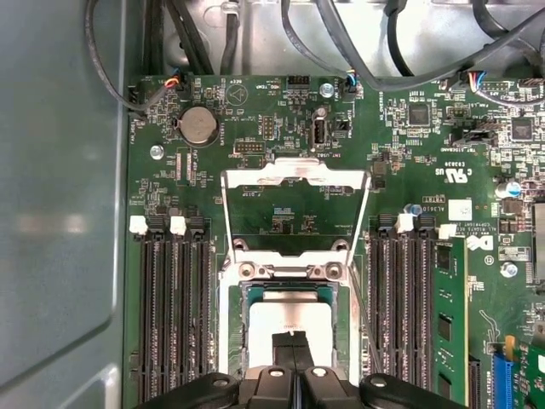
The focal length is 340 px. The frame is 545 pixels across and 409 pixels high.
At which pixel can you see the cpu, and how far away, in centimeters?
[289,319], 17.5 centimeters

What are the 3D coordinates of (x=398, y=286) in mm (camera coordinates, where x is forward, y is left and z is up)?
(181, -69, -42)

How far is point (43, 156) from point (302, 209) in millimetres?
121

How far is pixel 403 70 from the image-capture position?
194mm

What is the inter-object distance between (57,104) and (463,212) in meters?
0.203

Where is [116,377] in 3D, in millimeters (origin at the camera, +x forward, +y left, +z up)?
(180, 83, -92)

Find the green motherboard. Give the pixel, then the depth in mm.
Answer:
(281,135), 188 mm

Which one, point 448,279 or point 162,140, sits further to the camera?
point 162,140

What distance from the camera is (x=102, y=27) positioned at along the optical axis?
0.163 meters

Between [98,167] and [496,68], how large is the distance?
0.233 metres

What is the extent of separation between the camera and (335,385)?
3.98 inches

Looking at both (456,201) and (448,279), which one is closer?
(448,279)

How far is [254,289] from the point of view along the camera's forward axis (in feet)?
0.587

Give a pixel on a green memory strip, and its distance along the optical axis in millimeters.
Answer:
(446, 328), 164 millimeters

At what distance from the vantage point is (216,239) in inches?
7.32

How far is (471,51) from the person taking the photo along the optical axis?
0.204 m

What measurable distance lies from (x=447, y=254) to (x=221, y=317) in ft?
0.395

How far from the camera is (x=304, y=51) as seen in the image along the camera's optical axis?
0.475 feet

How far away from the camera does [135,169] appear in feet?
0.616
